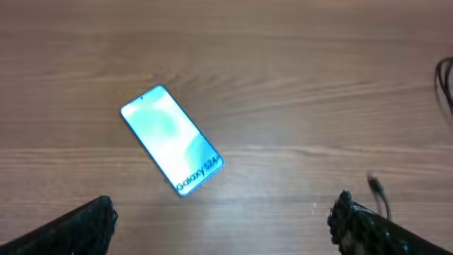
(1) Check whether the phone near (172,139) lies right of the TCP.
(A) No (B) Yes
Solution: A
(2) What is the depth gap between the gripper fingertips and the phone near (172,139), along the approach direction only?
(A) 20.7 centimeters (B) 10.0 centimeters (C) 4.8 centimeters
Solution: A
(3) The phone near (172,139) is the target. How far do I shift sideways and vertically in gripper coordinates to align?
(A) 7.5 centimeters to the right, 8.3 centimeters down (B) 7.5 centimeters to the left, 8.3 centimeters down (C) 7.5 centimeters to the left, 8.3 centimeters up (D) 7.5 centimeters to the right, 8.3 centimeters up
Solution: B
